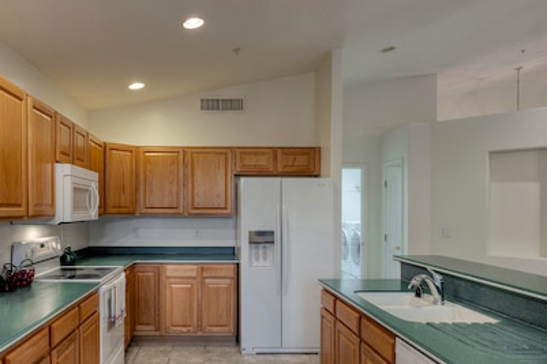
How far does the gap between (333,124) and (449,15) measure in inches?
55.6

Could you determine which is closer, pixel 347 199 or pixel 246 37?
pixel 246 37

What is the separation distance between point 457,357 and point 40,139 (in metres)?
2.62

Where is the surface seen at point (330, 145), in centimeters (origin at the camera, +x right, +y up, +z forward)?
(59, 39, 404)

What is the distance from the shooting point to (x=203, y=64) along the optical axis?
368cm

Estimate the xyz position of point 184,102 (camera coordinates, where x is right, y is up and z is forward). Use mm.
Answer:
(-1120, 983, 4556)

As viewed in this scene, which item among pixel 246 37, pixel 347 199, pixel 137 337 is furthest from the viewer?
pixel 347 199

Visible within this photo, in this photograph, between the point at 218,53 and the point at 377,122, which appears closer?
the point at 218,53

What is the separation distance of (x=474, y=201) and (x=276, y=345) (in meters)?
3.17

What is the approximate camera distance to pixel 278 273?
3816 mm

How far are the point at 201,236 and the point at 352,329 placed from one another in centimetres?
261

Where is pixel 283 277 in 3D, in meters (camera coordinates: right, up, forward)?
(0.08, -0.98, 3.80)

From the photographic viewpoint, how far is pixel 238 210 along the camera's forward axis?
4.32m

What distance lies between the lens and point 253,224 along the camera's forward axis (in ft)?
12.6

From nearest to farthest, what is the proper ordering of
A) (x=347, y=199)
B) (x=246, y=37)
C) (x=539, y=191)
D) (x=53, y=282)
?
(x=53, y=282)
(x=246, y=37)
(x=539, y=191)
(x=347, y=199)

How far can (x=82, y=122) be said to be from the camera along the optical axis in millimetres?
4182

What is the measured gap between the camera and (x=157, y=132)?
14.8 ft

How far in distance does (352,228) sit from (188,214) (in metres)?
2.86

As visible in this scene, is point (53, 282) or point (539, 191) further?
point (539, 191)

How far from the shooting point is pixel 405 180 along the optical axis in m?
5.16

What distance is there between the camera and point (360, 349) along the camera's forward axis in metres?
2.22

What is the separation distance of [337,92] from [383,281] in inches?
80.6

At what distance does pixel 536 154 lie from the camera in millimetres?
4916
